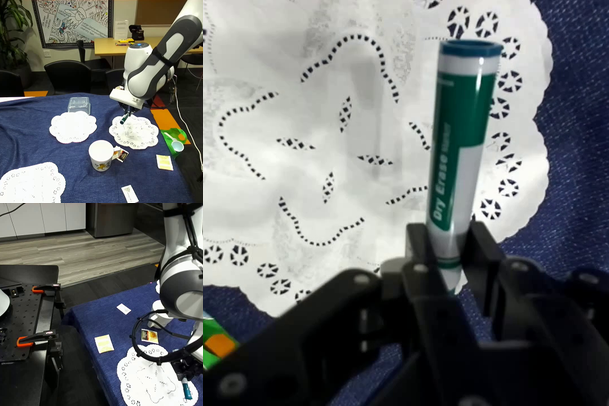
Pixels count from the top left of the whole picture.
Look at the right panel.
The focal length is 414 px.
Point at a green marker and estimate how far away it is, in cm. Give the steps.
Pixel: (464, 146)
Endpoints: (430, 160), (479, 168)
Size in the image = sqrt((479 - 430)^2 + (168 - 160)^2) = 50 px
Actual size: about 1.6 cm
Distance = focal length * actual size / size in the image = 414 * 1.6 / 50 = 13.2 cm
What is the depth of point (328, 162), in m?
0.24
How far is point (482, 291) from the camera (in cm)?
13.9
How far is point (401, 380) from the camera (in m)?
0.09
